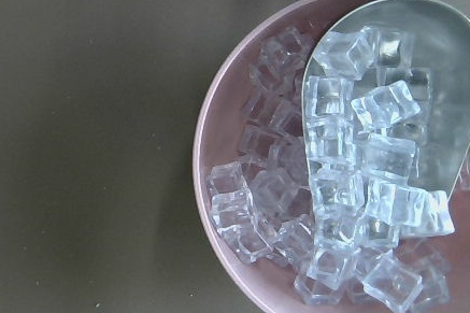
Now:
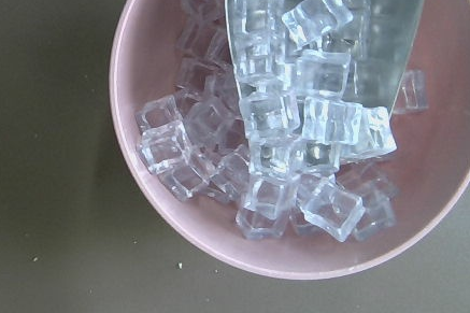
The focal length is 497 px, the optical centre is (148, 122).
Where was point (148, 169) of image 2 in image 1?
[217, 231]
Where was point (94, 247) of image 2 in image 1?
[152, 298]
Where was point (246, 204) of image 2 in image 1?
[308, 272]
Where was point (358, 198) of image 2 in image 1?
[419, 277]
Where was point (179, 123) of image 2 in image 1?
[247, 191]
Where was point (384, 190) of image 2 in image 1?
[438, 267]
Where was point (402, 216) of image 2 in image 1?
[456, 293]
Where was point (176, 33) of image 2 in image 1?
[243, 102]
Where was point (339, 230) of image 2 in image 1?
[400, 307]
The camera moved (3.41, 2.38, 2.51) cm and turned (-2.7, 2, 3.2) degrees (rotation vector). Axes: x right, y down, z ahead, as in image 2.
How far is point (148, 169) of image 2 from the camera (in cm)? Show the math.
In image 1: (217, 231)
Lens distortion: small
Without the rotation = (217, 231) rotated by (2.7, -2, -3.2) degrees = (204, 203)
Parallax in x = 204 − 148 = 56 px
Pixels from centre = 204 − 148 = 56 px
Depth = (focal length × move right − pixels from centre × move ahead) ÷ parallax = (497 × 3.41 − 56 × 2.51) ÷ 56 = (1694.77 − 140.56) ÷ 56 = 1554.21 ÷ 56 = 27.8 cm
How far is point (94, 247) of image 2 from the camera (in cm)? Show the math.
In image 1: (152, 298)
Lens distortion: small
Without the rotation = (152, 298) rotated by (2.7, -2, -3.2) degrees = (144, 272)
Parallax in x = 144 − 94 = 50 px
Pixels from centre = 144 − 148 = -4 px
Depth = (focal length × move right − pixels from centre × move ahead) ÷ parallax = (497 × 3.41 − (-4) × 2.51) ÷ 50 = (1694.77 − (-10.04)) ÷ 50 = 1704.81 ÷ 50 = 34.1 cm
